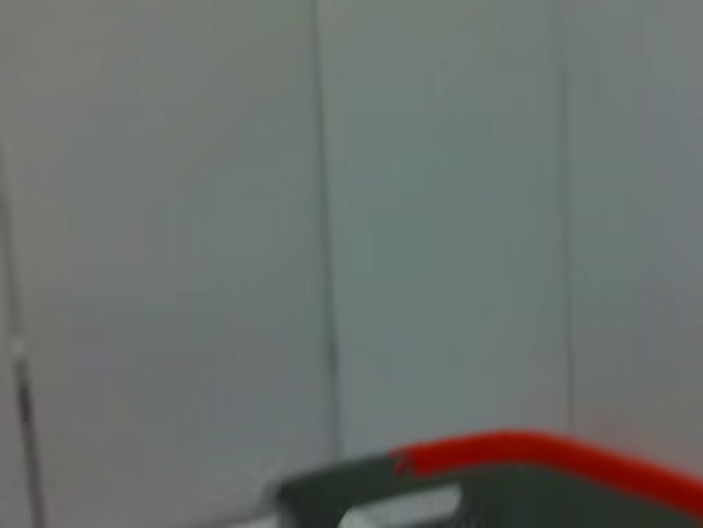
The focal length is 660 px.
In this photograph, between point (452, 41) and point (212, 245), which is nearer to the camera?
point (452, 41)

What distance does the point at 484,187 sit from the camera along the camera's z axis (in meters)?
0.62

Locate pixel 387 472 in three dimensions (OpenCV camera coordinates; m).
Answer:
(0.022, 0.155, 0.505)

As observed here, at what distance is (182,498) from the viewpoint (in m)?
0.81

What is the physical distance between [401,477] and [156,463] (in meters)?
0.40

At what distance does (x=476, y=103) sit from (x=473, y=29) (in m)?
0.07

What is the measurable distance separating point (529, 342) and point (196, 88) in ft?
1.53

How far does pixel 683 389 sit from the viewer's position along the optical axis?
1.538 feet

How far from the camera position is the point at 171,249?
30.73 inches

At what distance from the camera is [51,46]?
0.71 m

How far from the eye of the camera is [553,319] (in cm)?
57.0

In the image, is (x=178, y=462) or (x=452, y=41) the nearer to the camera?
(x=452, y=41)

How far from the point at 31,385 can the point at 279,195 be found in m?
0.35

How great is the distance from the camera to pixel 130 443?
0.78m

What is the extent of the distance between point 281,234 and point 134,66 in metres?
0.25

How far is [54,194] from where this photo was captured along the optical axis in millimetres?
724

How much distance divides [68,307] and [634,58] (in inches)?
24.10

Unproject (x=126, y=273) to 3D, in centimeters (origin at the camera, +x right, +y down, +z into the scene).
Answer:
(-26.4, 0.7, 76.3)

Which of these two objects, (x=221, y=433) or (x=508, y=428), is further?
(x=221, y=433)

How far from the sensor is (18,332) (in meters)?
0.72

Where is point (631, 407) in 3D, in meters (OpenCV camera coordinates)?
(0.206, 0.106, 0.508)
